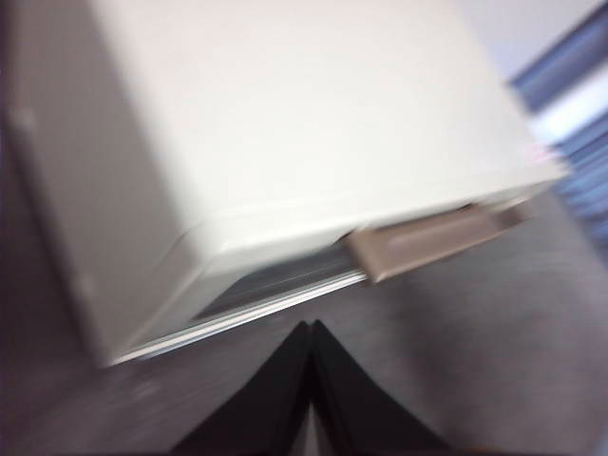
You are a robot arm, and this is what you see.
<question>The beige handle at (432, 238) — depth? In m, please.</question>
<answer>Close to 0.233 m.</answer>
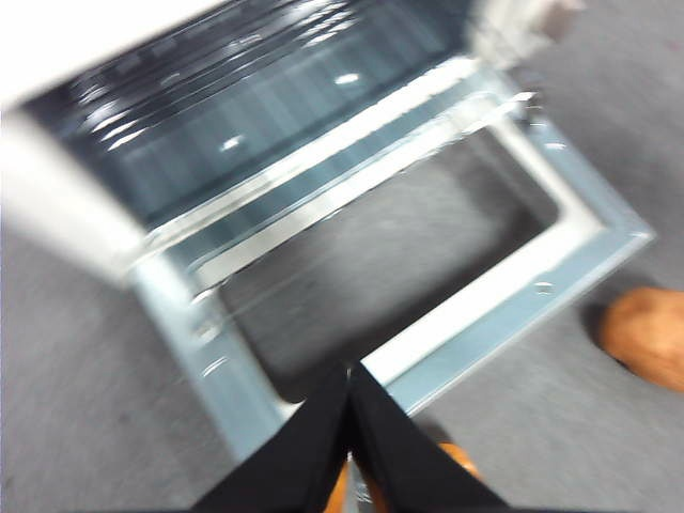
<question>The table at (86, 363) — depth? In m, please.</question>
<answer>Close to 0.319 m.</answer>
